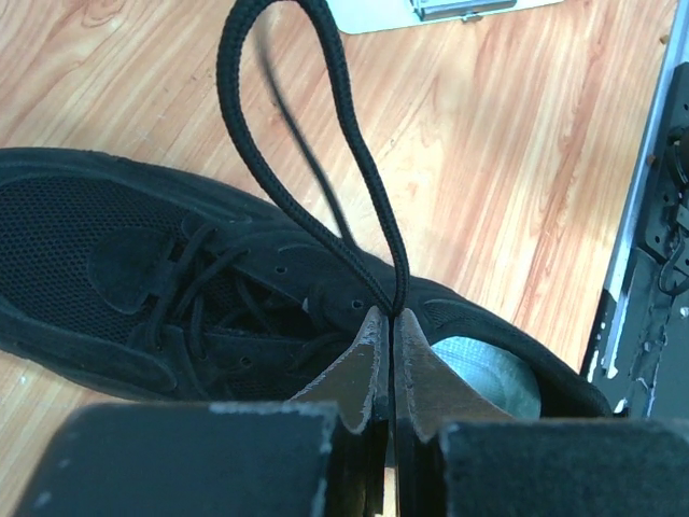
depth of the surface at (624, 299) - 13.4 in.
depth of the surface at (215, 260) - 6.6 in.
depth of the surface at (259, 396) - 6.5 in.
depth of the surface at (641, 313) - 13.5 in.
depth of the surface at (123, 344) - 6.7 in.
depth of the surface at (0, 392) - 8.3 in.
